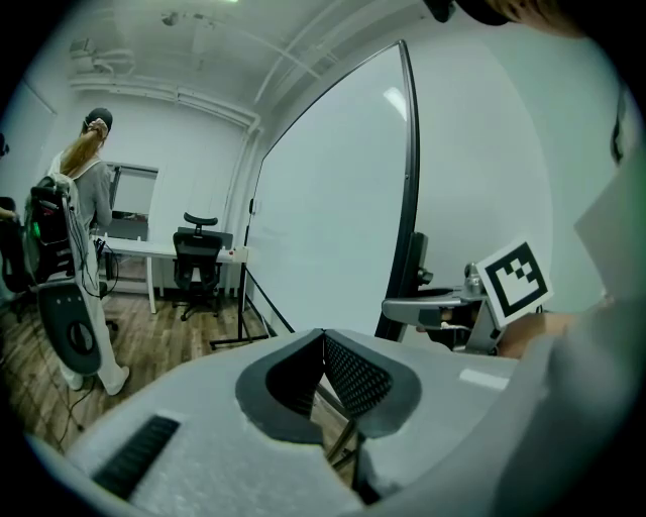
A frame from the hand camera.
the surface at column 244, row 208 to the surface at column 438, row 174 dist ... 8.5 ft.
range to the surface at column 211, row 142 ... 5.8 ft.
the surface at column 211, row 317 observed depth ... 5.1 ft.
